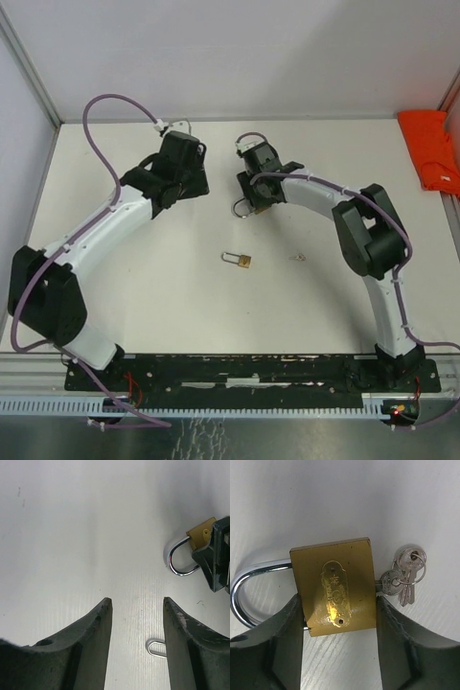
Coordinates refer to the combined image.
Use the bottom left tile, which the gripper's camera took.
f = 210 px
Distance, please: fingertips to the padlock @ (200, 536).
~21.0 centimeters.
